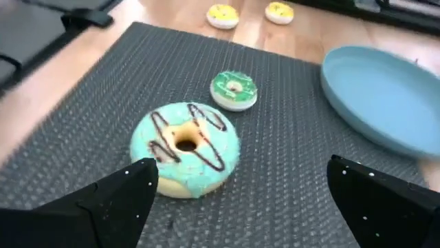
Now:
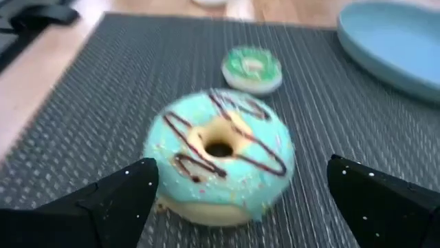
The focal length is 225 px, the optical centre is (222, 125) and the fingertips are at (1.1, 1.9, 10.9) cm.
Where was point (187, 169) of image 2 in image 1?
[155, 152]
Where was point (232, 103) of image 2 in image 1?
[202, 114]
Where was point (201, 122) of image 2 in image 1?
[176, 123]
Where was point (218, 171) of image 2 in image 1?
[176, 158]
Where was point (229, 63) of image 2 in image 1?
[216, 81]
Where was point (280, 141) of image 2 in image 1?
[227, 147]
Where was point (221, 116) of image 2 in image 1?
[192, 121]
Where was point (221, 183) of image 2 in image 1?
[174, 166]
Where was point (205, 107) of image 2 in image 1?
[181, 113]
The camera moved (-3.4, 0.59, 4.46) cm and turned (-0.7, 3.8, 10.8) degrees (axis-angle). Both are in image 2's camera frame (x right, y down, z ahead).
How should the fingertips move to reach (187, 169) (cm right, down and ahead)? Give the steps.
In image 1: (155, 152)
Lens distortion: small
Without the rotation = (155, 152) rotated by (0.7, -3.8, -10.8) degrees = (145, 164)
Parallax in x = 145 - 187 = -42 px
Pixels from centre = 145 - 222 = -77 px
Depth = (focal length * move right - pixels from centre * move ahead) / parallax = (225 * (-3.4) - (-77) * 4.46) / (-42) = (-765 - (-343.42)) / (-42) = -421.58 / (-42) = 10.0 cm
Right of the camera = (x - centre x) * depth / focal length = (187 - 222) * 10.0 / 225 = -1.6 cm
Down from the camera = (y - centre y) * depth / focal length = (169 - 125) * 10.0 / 225 = 2.0 cm
From the fingertips = (right, down, depth) - fingertips = (-1.6, 2.0, 10.0) - (1.1, 1.9, 10.9) = (-2.7, 0.1, -0.9) cm
Between the fingers? maybe
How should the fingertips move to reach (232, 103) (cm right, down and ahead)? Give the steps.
In image 1: (202, 114)
Lens distortion: small
Without the rotation = (202, 114) rotated by (0.7, -3.8, -10.8) degrees = (185, 117)
Parallax in x = 185 - 232 = -47 px
Pixels from centre = 185 - 222 = -37 px
Depth = (focal length * move right - pixels from centre * move ahead) / parallax = (225 * (-3.4) - (-37) * 4.46) / (-47) = (-765 - (-165.02)) / (-47) = -599.98 / (-47) = 12.8 cm
Right of the camera = (x - centre x) * depth / focal length = (232 - 222) * 12.8 / 225 = 0.6 cm
Down from the camera = (y - centre y) * depth / focal length = (103 - 125) * 12.8 / 225 = -1.3 cm
From the fingertips = (right, down, depth) - fingertips = (0.6, -1.3, 12.8) - (1.1, 1.9, 10.9) = (-0.5, -3.2, 1.9) cm
Between the fingers? no
